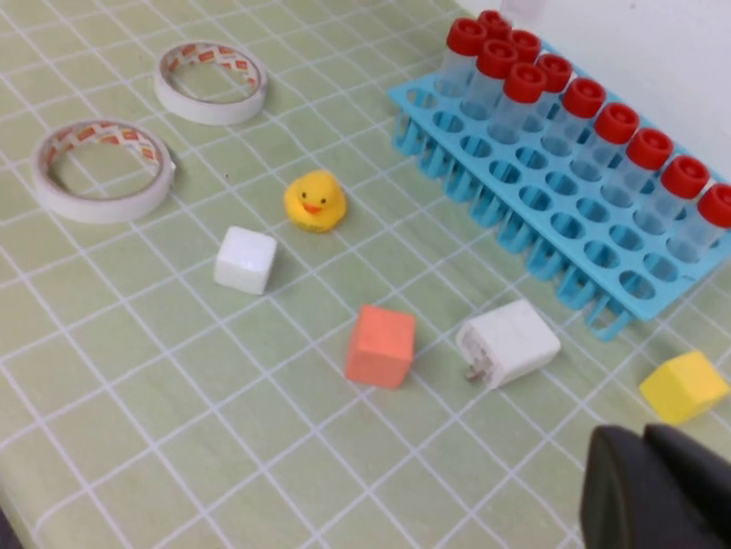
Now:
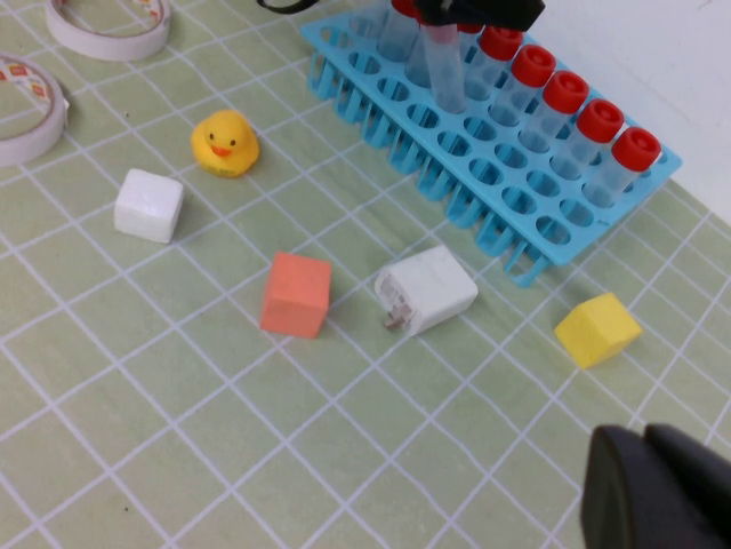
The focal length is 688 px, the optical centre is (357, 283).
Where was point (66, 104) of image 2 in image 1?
[173, 166]
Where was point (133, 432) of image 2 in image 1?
[226, 475]
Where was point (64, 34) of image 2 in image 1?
[171, 101]
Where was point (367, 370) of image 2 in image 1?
[448, 421]
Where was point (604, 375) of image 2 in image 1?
[693, 435]
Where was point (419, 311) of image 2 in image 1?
[501, 364]
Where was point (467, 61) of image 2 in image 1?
[550, 118]
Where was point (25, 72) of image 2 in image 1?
[137, 137]
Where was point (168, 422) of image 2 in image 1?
[259, 467]
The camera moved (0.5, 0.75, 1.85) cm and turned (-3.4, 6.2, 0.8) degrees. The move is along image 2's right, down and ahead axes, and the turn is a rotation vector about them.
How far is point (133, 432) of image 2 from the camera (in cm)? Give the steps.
Same point in image 1: (226, 475)
Lens distortion: small
Without the rotation = (226, 475) rotated by (3.4, -6.2, -0.8) degrees = (152, 438)
Parallax in x = 152 - 133 = 19 px
Pixels from centre = 152 - 357 = -205 px
Depth = (focal length * move right - pixels from centre * move ahead) / parallax = (688 * 0.5 - (-205) * 1.85) / 19 = (344 - (-379.25)) / 19 = 723.25 / 19 = 38.1 cm
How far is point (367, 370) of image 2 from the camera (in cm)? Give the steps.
Same point in image 1: (448, 421)
Lens distortion: small
Without the rotation = (448, 421) rotated by (3.4, -6.2, -0.8) degrees = (374, 377)
Parallax in x = 374 - 367 = 7 px, too small to triangulate
Estimated depth: about 45.4 cm
